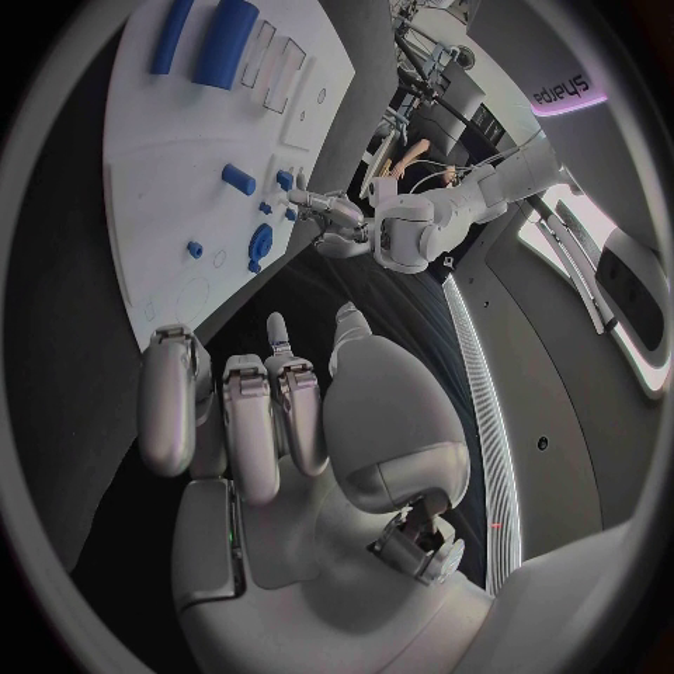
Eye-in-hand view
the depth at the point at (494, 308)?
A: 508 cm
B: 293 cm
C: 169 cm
C
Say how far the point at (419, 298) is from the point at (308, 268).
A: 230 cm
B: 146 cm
B
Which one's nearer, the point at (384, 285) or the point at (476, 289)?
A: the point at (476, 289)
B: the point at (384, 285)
B
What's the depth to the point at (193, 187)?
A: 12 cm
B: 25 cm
A
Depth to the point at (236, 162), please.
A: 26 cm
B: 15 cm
B
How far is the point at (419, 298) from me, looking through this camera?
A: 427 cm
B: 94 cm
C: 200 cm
C
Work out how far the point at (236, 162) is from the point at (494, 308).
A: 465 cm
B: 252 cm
B
